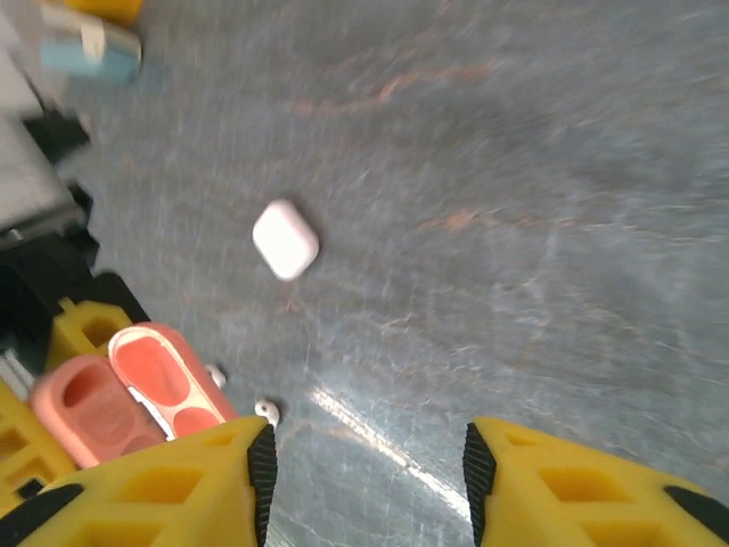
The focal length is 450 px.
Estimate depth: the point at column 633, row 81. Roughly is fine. Its depth is about 25 cm.
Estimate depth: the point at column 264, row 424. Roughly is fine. Its depth is about 9 cm.
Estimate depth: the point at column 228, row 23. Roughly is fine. Its depth is about 41 cm.
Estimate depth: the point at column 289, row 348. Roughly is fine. Its depth is about 36 cm.
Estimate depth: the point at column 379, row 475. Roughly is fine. Its depth is about 32 cm.
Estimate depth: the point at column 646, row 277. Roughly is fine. Its depth is about 24 cm.
